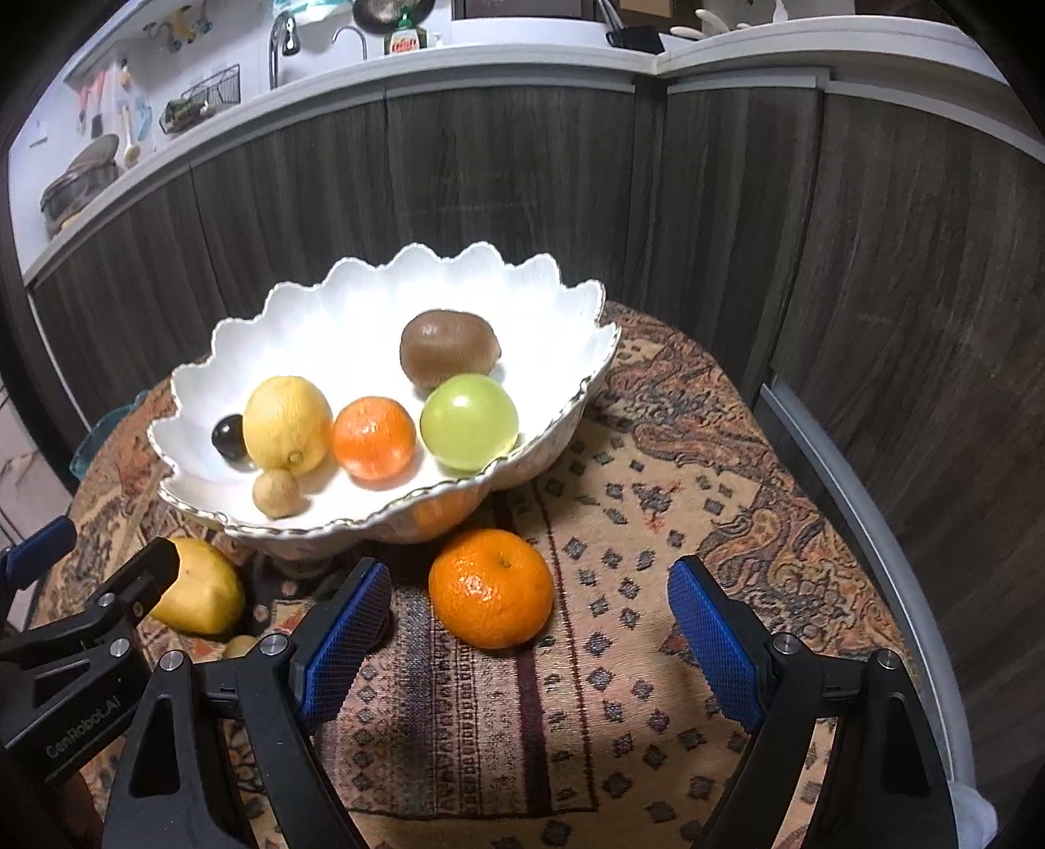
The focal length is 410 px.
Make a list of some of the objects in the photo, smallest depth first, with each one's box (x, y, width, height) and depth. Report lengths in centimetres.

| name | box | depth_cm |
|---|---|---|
| yellow lemon | [243, 376, 90, 100] | 17.6 |
| green ball | [420, 374, 99, 99] | 18.2 |
| dark purple grape | [211, 414, 36, 48] | 18.6 |
| brown kiwi | [400, 310, 102, 81] | 22.7 |
| white scalloped bowl | [148, 243, 472, 317] | 30.2 |

